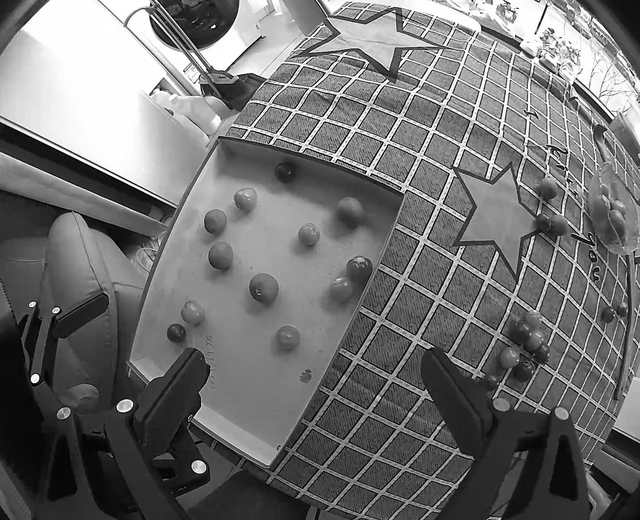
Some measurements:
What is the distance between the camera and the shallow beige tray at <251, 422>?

22.7cm

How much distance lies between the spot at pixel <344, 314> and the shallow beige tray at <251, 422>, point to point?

15.6cm

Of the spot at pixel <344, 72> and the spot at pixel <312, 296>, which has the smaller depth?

the spot at pixel <312, 296>

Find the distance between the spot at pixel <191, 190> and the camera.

24.4cm

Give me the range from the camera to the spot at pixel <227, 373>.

23.8cm

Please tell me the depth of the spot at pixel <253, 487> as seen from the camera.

20.5cm

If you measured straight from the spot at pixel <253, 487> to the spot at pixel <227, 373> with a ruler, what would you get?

15.3cm

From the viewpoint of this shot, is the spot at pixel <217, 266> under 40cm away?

yes

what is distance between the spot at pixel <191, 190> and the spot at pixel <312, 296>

17.1cm

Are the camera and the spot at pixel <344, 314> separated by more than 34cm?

no

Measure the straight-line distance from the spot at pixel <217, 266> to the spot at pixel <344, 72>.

29.7cm

